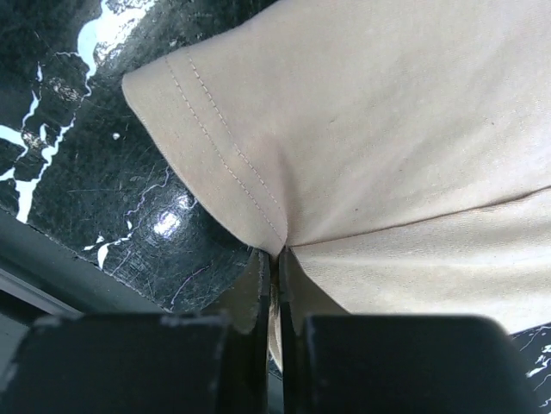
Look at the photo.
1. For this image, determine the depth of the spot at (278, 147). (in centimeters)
Approx. 13.1 cm.
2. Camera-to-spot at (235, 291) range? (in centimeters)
Approx. 9.4 cm.
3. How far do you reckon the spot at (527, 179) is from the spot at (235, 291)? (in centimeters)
Approx. 14.3 cm.
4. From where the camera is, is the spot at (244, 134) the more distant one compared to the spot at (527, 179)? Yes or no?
No.
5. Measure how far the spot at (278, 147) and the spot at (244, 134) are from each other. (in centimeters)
Approx. 1.4 cm.
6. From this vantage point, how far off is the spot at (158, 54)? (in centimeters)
Approx. 11.6 cm.
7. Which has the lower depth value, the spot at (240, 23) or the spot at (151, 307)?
The spot at (240, 23).
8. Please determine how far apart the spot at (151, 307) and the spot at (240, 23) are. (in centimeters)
Approx. 12.6 cm.
